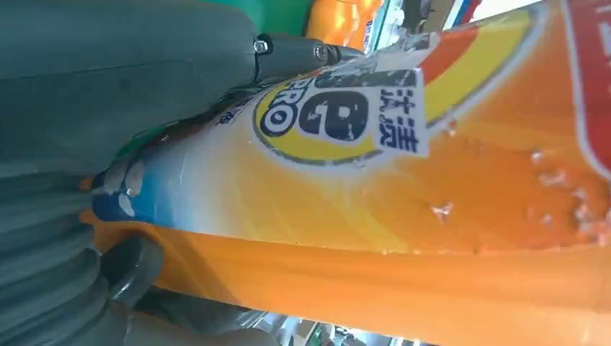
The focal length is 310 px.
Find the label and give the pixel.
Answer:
(346, 115)

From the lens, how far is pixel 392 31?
0.916 m
